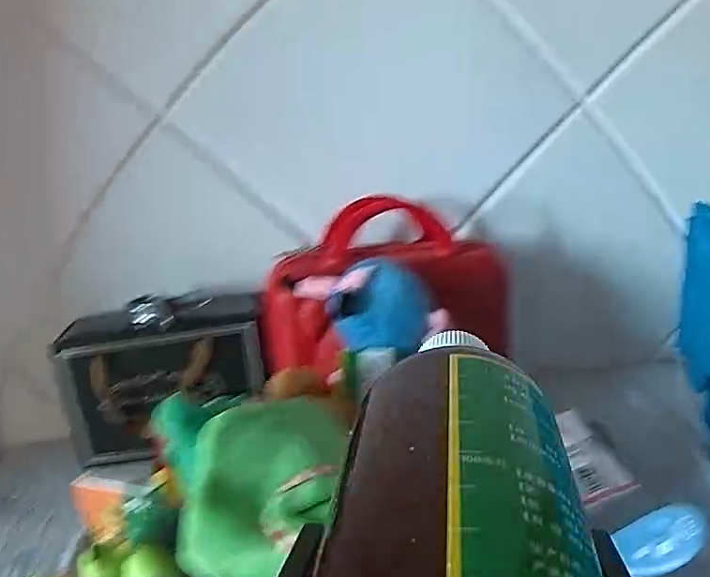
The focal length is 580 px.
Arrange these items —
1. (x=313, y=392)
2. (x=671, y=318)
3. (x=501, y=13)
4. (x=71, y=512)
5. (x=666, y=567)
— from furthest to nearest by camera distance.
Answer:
(x=671, y=318), (x=501, y=13), (x=71, y=512), (x=313, y=392), (x=666, y=567)

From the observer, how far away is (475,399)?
0.11 m

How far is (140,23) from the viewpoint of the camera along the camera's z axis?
0.68 m

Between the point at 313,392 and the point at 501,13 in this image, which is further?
the point at 501,13

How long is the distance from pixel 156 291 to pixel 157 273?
0.081ft

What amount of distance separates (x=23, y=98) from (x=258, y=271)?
42.9 cm

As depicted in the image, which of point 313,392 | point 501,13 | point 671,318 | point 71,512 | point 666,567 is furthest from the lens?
point 671,318

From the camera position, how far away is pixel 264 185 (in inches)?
29.87

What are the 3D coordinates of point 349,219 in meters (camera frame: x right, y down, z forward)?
(-0.008, -0.082, 0.681)

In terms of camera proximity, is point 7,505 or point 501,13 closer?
point 7,505

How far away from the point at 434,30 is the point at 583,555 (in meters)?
0.78

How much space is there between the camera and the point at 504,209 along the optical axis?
31.96 inches

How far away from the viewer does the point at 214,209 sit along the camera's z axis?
75.7 centimetres

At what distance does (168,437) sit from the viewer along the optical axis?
0.39m

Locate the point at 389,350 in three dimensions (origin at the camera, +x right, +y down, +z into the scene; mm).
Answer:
(33, 59, 550)

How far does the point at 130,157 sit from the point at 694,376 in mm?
779

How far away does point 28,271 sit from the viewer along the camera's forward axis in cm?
73.1

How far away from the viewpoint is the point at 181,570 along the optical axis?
0.35 metres

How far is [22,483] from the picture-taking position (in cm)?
66.3

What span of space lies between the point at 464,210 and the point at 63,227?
56.2 cm

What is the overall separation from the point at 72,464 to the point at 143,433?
0.440 ft

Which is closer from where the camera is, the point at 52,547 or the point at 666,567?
the point at 666,567

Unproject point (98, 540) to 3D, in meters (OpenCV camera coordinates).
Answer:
(-0.221, 0.195, 0.413)
